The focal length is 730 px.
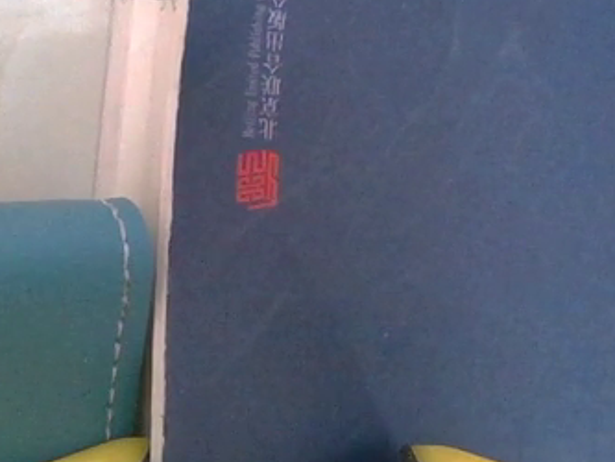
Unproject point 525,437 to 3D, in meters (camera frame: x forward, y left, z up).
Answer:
(0.126, -0.037, -0.035)

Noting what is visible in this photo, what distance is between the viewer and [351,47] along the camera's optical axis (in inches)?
4.21

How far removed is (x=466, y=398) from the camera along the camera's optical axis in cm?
11.9

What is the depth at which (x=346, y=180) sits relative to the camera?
0.352 feet

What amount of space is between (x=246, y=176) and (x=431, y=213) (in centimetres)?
3.3

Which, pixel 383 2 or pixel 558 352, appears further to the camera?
pixel 558 352

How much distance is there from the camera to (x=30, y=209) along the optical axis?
0.272 ft

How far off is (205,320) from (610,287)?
0.085m

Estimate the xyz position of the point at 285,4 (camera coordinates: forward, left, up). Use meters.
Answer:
(0.102, 0.003, 0.032)

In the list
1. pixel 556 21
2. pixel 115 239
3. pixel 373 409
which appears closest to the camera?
pixel 115 239

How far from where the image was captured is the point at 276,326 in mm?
100

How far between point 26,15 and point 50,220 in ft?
0.088

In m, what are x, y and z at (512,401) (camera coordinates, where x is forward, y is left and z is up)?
(0.125, -0.035, -0.029)

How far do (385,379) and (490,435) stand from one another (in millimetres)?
24

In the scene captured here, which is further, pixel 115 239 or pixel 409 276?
pixel 409 276

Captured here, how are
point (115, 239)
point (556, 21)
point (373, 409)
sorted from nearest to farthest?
1. point (115, 239)
2. point (373, 409)
3. point (556, 21)

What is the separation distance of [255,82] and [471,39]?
41 millimetres

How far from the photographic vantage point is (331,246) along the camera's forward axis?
4.17 inches

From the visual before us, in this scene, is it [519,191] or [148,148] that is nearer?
[148,148]

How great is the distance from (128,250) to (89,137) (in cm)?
1.8

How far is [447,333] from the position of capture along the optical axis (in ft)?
0.386

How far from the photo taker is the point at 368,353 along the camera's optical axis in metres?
0.109

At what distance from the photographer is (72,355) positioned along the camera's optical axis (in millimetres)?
83
